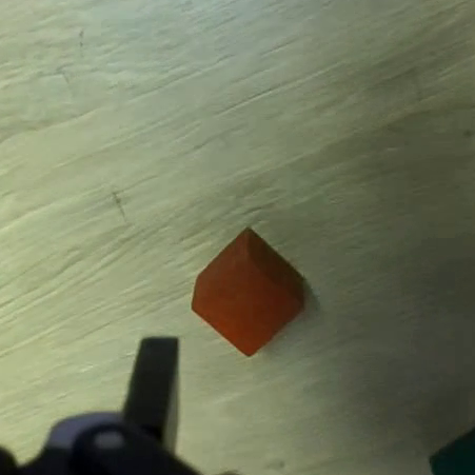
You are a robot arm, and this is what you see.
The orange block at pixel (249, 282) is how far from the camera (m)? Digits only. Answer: 0.36
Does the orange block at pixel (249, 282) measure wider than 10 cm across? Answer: no
